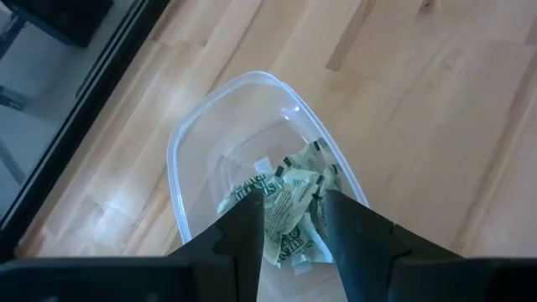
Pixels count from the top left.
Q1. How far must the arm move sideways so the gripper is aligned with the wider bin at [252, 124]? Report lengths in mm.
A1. Looks like 25 millimeters to the left.

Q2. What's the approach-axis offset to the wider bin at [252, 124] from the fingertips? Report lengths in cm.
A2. About 11.0 centimeters.

